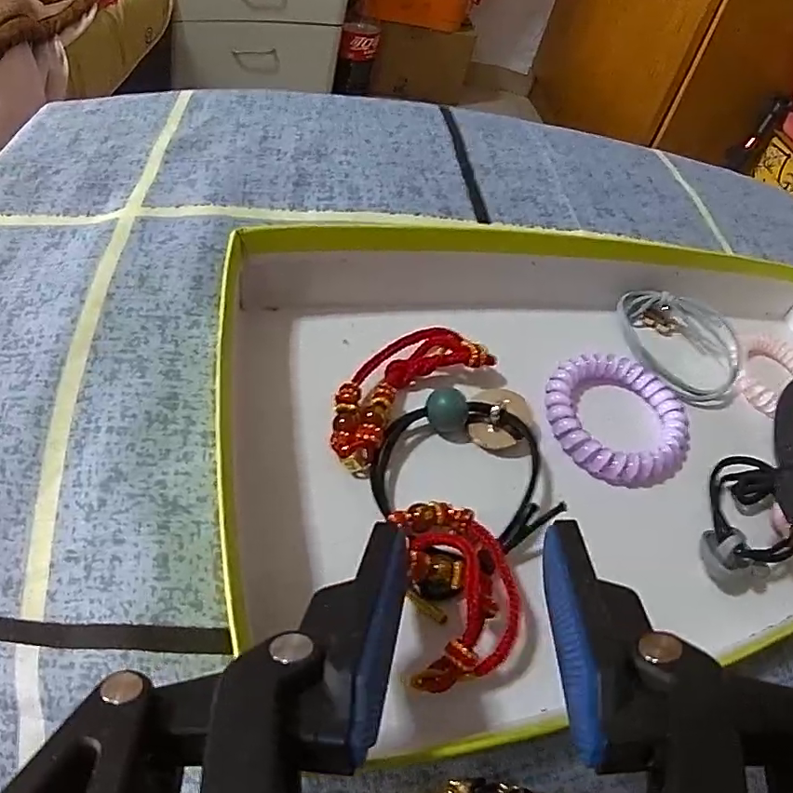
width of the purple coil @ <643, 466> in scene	5.3 cm
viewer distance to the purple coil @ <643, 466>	17.9 cm
